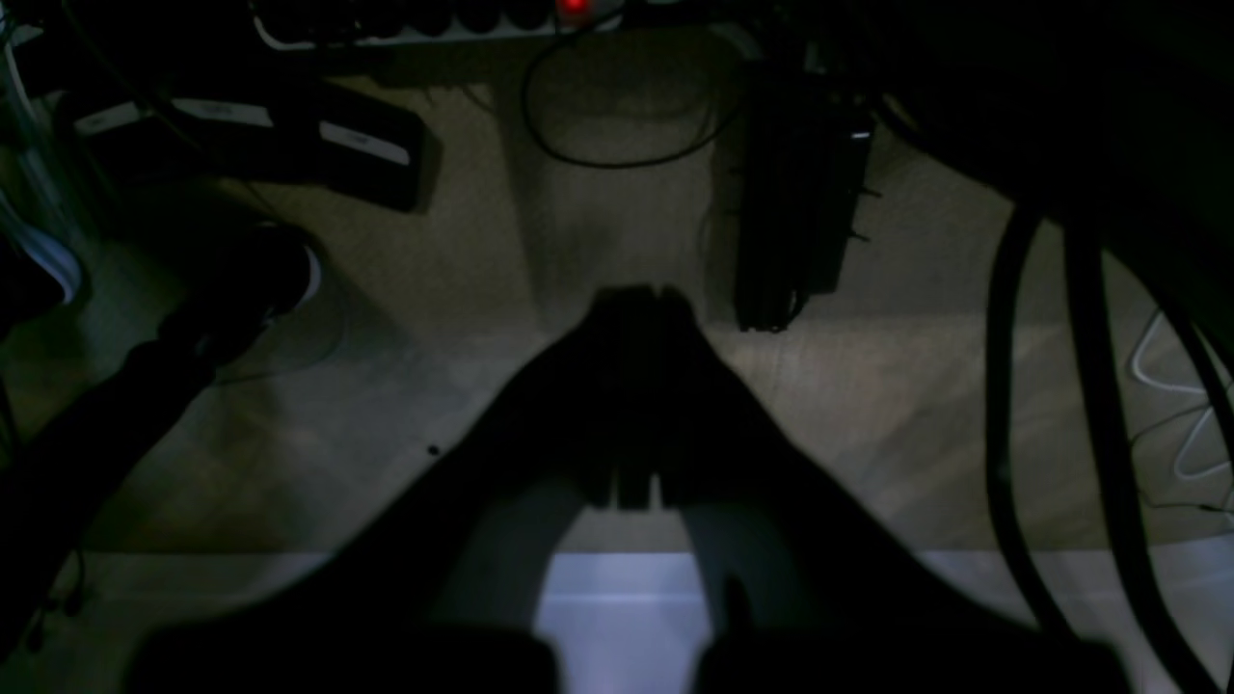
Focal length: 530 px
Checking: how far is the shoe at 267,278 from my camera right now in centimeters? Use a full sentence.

Measured from the camera, the shoe at 267,278 is 66.1 cm away.

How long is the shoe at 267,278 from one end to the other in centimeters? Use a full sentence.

Physically, the shoe at 267,278 is about 19.4 cm in length.

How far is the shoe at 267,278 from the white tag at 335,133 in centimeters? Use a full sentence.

The estimated distance from the white tag at 335,133 to the shoe at 267,278 is 22.3 cm.

